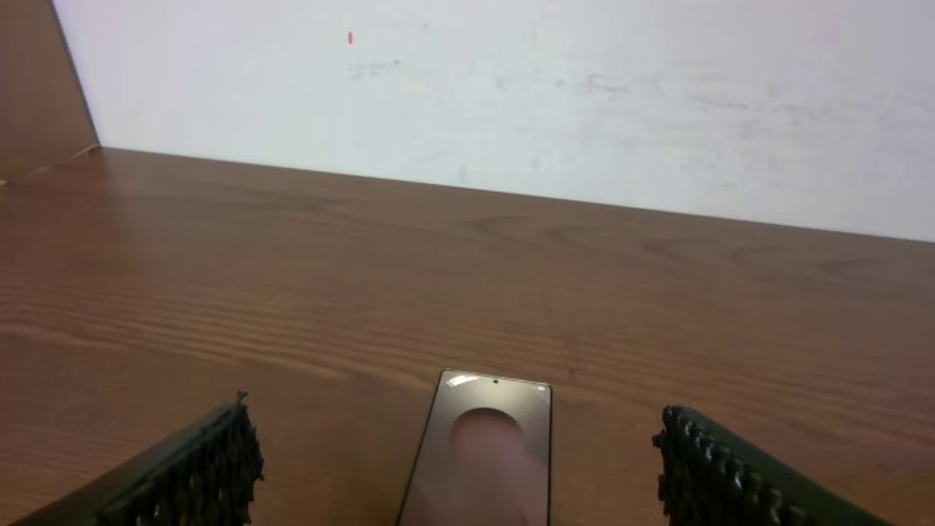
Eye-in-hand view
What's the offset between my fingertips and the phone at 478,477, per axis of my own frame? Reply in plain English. Approximately 0.6 centimeters right, 15.5 centimeters down and 11.7 centimeters forward.
